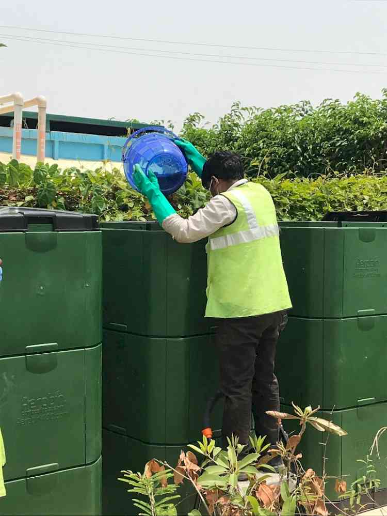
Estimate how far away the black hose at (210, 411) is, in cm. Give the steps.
Opposite edges: (218, 390), (204, 428)
Real span: about 19.2 cm
Span in pixels = sqrt((218 - 204)^2 + (428 - 390)^2) = 40 px
Focal length: about 640 px
Distance from the camera = focal length * real span / span in pixels = 640 * 19.2 / 40 = 307.2 cm
